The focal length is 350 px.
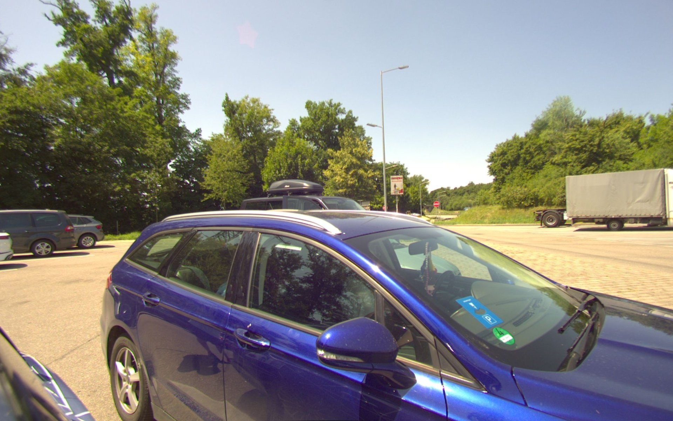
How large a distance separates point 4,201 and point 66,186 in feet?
11.3

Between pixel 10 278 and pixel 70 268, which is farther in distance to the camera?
pixel 70 268

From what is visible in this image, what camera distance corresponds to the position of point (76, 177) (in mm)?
24758

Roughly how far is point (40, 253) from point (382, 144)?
2152cm

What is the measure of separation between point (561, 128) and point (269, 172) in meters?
35.6

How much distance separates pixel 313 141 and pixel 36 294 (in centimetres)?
6778

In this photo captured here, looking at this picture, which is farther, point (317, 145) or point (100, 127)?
point (317, 145)

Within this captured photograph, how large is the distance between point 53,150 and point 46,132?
1.81 m

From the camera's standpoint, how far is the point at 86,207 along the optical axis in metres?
26.7

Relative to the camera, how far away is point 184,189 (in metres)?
41.0

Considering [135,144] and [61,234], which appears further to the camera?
[135,144]

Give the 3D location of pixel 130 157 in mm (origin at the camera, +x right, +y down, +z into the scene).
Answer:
(-15762, -3943, 27458)

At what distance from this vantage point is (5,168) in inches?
861

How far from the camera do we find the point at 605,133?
111ft

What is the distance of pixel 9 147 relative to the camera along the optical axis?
20860mm

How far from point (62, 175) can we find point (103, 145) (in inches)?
143

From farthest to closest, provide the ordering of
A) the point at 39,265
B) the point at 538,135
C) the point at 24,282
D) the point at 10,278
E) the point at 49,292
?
the point at 538,135, the point at 39,265, the point at 10,278, the point at 24,282, the point at 49,292

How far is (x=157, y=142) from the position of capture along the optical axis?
30.0 meters

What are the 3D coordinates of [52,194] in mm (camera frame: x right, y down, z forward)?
(-19319, -985, 24216)

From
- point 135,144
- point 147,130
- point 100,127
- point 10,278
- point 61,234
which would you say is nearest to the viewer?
point 10,278

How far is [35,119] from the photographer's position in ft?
78.6

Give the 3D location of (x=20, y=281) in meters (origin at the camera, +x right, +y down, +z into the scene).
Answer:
(-7.14, 1.62, 8.03)

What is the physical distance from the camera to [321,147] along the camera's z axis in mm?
73865
